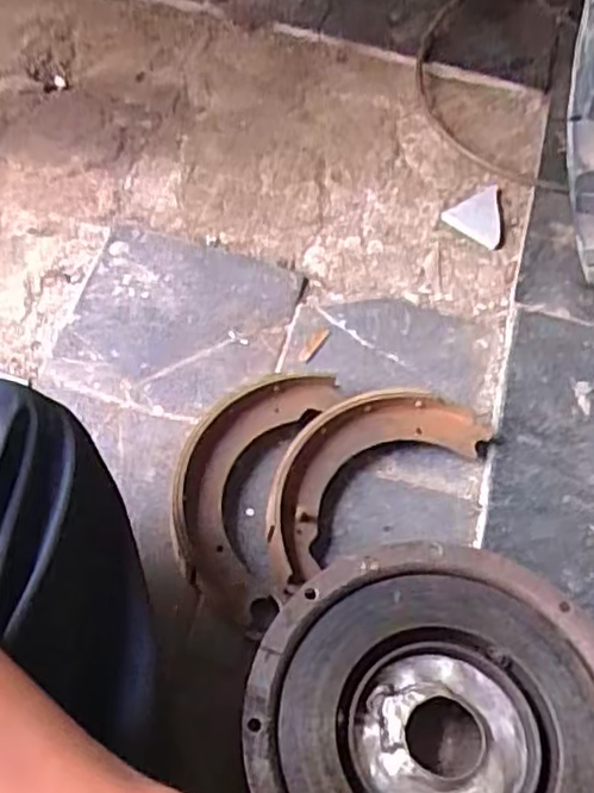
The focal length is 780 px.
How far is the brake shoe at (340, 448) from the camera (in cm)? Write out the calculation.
Opposite edges: (271, 580), (487, 423)
Real size across the line of sight ≈ 22.1 cm
Size in pixels = sqrt((487 - 271)^2 + (580 - 423)^2) = 267 px
Depth = focal length * real size / size in pixels = 780 * 22.1 / 267 = 64.6 cm
